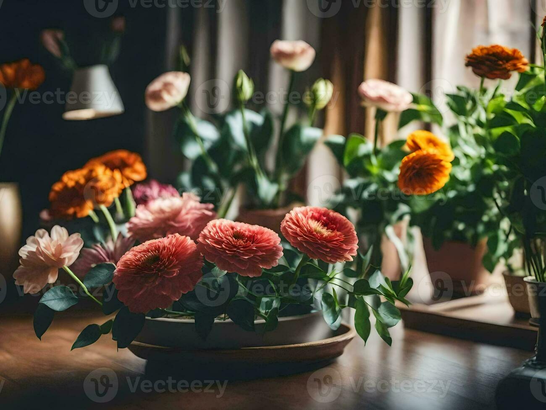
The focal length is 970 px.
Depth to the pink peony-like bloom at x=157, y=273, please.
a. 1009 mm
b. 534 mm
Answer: a. 1009 mm
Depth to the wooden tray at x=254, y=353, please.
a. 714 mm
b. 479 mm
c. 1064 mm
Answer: c. 1064 mm
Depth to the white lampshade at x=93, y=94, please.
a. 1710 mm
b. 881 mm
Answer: a. 1710 mm
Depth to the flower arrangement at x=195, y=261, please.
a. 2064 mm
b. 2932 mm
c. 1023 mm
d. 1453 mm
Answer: c. 1023 mm
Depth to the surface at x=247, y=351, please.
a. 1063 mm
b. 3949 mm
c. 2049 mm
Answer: a. 1063 mm
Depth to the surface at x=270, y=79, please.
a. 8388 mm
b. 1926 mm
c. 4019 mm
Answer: b. 1926 mm
